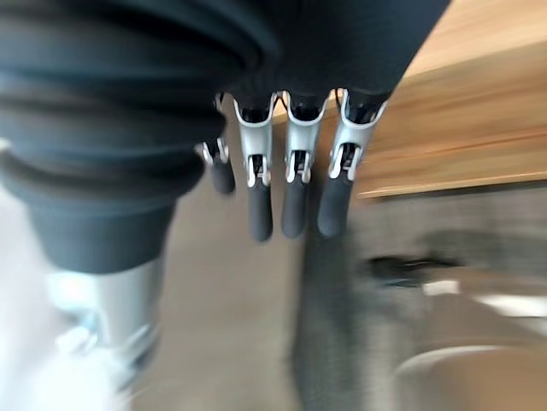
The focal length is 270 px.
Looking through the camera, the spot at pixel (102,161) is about 6.1 cm away.
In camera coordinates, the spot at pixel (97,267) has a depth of 8.5 cm.
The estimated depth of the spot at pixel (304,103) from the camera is 11.0 cm.
